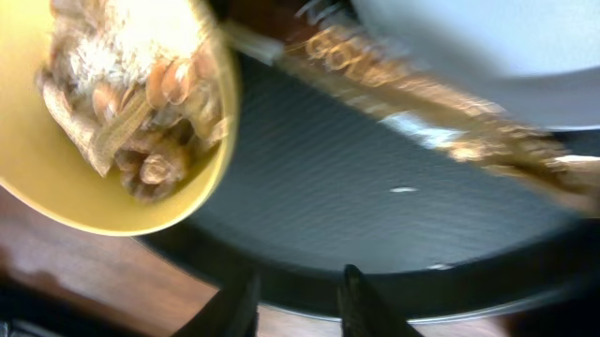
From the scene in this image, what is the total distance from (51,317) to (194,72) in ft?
0.78

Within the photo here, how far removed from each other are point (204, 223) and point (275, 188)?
5.1cm

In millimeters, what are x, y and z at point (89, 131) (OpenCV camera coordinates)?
(-94, -16, 136)

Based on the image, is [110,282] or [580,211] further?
[110,282]

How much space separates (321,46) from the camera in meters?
0.11

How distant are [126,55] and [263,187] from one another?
91mm

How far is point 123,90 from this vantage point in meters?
0.13

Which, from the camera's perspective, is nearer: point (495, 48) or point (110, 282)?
point (495, 48)

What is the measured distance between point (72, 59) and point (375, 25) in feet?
0.44

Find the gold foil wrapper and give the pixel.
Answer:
(441, 123)

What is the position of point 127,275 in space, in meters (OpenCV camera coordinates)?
(-0.122, 0.078, 0.217)

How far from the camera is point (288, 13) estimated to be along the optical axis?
110 mm

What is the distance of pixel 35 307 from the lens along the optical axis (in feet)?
0.76

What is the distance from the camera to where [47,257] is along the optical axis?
221 millimetres

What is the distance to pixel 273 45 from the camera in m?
0.11

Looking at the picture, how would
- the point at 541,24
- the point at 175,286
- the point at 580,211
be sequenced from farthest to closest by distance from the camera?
1. the point at 175,286
2. the point at 580,211
3. the point at 541,24

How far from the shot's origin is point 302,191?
0.553 feet

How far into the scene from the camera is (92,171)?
0.484 feet
